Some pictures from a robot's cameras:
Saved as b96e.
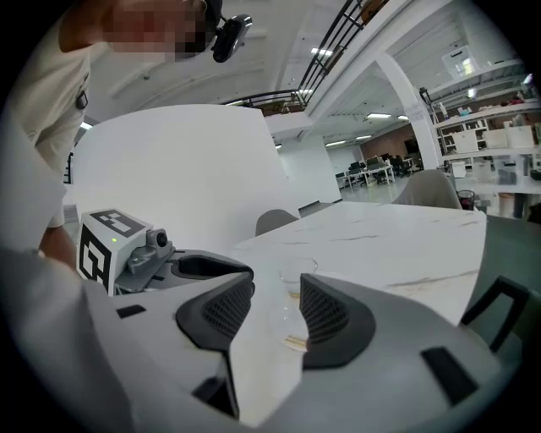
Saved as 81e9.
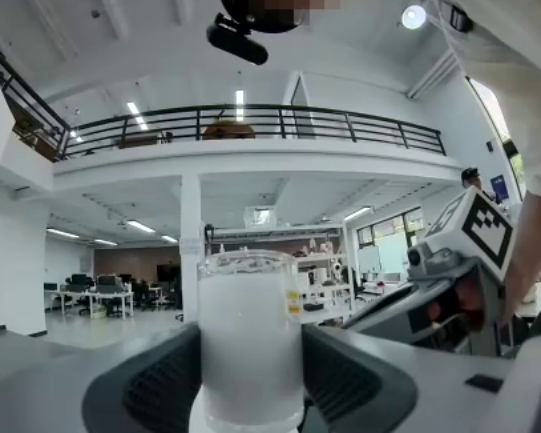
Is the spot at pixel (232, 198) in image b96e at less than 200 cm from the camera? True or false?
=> True
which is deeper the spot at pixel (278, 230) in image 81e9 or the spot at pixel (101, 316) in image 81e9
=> The more distant is the spot at pixel (101, 316) in image 81e9.
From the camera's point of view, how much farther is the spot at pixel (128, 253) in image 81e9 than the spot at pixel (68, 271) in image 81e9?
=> Just about 163 cm.
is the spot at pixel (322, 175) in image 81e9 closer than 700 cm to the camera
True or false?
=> True
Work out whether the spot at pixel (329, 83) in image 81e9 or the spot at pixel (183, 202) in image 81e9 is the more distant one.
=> Probably the spot at pixel (329, 83) in image 81e9.
